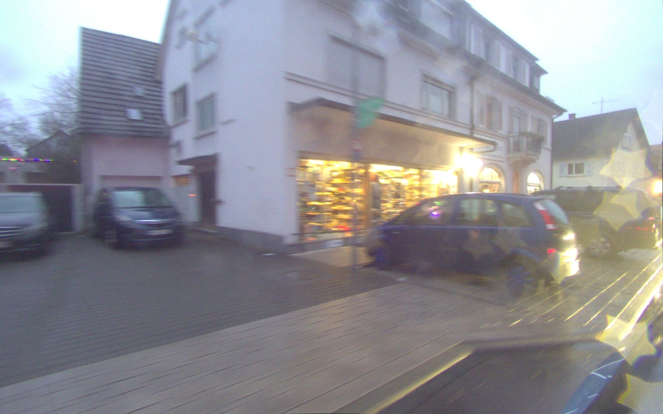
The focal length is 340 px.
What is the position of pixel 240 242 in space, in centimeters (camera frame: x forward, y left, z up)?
(1012, 254, -112)

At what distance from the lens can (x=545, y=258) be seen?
5174 mm

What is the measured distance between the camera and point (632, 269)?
7379mm

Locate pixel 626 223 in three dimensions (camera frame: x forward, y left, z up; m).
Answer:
(8.44, -7.38, -0.49)

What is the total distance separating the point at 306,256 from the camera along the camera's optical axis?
26.6 ft

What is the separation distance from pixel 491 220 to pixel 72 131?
56.8ft

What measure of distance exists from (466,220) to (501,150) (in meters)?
13.4

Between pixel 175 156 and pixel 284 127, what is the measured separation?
813 cm

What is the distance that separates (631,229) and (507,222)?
529 centimetres

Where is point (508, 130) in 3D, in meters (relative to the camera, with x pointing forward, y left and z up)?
(18.00, -9.53, 3.69)

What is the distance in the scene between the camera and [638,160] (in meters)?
34.7

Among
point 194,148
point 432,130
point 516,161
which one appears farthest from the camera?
point 516,161

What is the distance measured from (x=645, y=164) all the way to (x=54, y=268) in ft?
159

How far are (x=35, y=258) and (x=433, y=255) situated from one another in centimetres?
843

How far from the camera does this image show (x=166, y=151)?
1563 centimetres

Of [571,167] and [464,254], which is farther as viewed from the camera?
[571,167]

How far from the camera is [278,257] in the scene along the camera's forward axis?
8.24m

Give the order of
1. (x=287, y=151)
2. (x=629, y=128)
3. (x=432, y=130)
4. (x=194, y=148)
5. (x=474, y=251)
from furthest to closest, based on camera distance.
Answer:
(x=629, y=128) > (x=194, y=148) > (x=432, y=130) > (x=287, y=151) > (x=474, y=251)

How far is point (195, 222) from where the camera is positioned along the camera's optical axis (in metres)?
13.3

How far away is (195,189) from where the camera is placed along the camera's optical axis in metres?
13.3

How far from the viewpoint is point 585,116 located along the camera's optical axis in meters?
37.1

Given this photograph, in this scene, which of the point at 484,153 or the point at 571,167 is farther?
the point at 571,167

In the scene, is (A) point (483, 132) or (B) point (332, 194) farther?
(A) point (483, 132)
